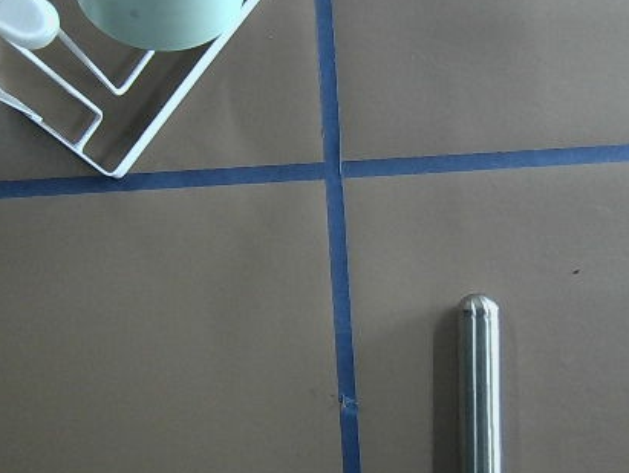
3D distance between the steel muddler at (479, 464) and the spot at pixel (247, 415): 13.1 cm
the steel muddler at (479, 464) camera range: 38.2 cm
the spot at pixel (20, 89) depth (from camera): 41.0 cm
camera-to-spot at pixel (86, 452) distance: 40.2 cm
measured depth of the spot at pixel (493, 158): 40.7 cm
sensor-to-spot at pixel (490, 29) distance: 41.0 cm
